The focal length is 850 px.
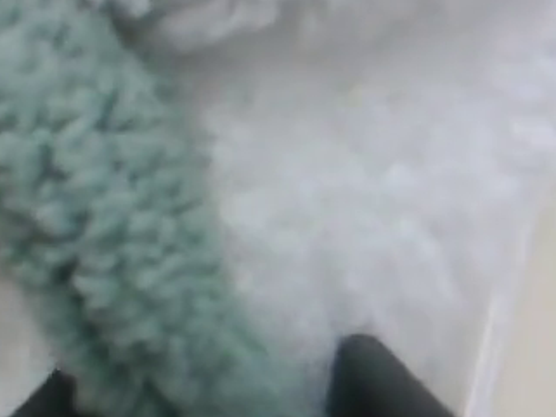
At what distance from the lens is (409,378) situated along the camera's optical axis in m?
0.102

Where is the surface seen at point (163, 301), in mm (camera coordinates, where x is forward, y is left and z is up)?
(91, 12, -10)

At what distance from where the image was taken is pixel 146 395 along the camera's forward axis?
0.299 ft

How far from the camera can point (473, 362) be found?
19.5cm

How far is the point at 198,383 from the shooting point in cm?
9.2

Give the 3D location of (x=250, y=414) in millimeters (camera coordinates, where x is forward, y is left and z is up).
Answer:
(95, 3, -23)

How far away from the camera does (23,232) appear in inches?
3.45

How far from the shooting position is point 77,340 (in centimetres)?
9.0

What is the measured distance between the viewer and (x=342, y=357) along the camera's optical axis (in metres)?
0.110

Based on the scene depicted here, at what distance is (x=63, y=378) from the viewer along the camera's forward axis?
0.098 meters

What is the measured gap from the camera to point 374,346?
0.111 m
